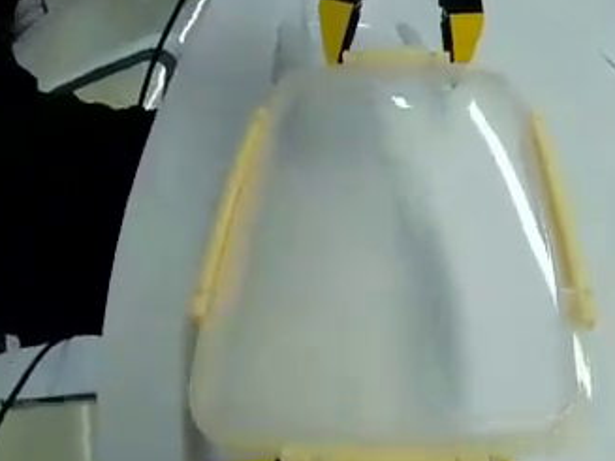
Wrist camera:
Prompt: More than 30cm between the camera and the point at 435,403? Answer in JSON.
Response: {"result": false}

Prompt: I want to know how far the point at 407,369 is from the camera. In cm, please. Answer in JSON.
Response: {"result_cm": 16.0}

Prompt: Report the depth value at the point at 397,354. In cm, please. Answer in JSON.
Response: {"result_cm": 16.4}

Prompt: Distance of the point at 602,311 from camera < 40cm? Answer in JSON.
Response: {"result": true}

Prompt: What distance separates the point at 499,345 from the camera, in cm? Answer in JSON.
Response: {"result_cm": 15.8}

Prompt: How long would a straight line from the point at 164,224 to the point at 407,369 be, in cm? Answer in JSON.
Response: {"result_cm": 19.3}

